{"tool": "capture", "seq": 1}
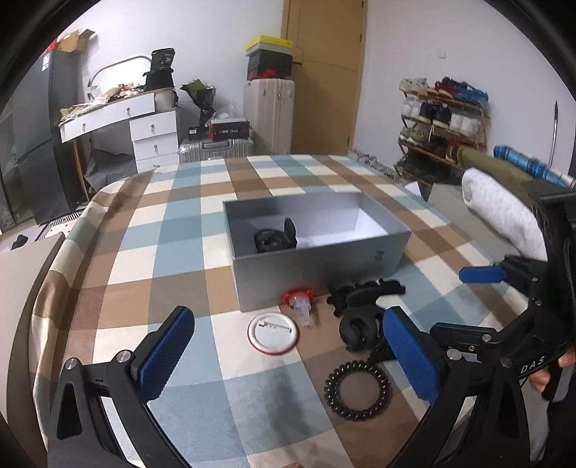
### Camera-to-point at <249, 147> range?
Approximately 126.2 cm.

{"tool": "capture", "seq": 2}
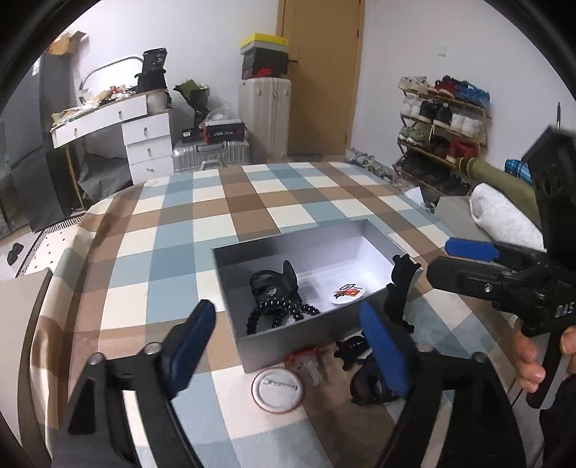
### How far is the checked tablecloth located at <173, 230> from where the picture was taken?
Roughly 31.9 cm from the viewpoint.

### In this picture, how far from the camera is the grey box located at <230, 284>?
21.3 cm from the camera.

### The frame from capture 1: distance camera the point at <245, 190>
About 40.4 cm.

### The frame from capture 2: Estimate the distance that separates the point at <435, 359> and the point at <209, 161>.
About 135.1 cm, straight-line.

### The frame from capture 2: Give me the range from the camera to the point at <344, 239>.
Around 25.7 cm.

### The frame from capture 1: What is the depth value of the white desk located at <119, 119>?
Its depth is about 96.6 cm.

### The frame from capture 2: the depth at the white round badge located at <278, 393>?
I'd say 15.3 cm.

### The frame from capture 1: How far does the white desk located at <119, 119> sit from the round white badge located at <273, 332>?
It's about 163.9 cm.

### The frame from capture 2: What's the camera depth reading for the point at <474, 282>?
The point at <474, 282> sits about 8.3 cm away.

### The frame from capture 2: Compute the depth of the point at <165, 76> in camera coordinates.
The point at <165, 76> sits about 116.7 cm away.

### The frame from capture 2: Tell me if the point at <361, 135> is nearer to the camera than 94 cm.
Nope.

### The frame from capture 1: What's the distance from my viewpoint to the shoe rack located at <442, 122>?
The camera is 97.2 cm from the shoe rack located at <442, 122>.

